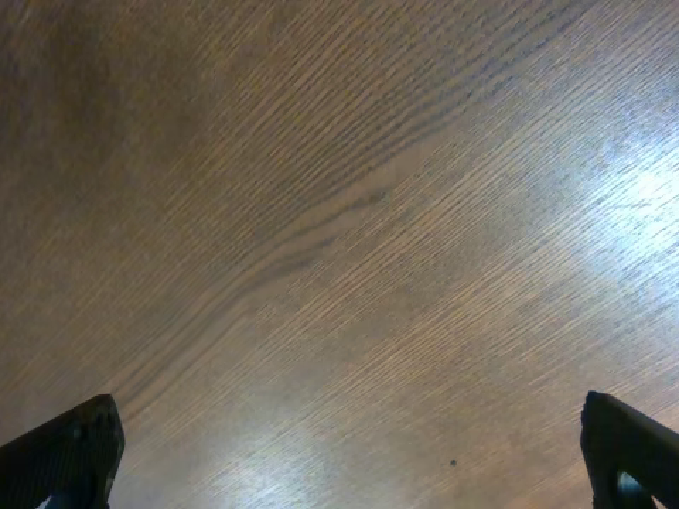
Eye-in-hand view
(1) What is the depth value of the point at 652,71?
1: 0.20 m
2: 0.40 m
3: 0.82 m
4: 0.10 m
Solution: 1: 0.20 m
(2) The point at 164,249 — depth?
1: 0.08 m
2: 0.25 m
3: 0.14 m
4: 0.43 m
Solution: 2: 0.25 m
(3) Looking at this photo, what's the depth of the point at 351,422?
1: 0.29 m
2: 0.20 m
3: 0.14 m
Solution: 1: 0.29 m
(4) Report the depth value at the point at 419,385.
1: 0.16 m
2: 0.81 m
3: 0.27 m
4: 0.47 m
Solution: 3: 0.27 m
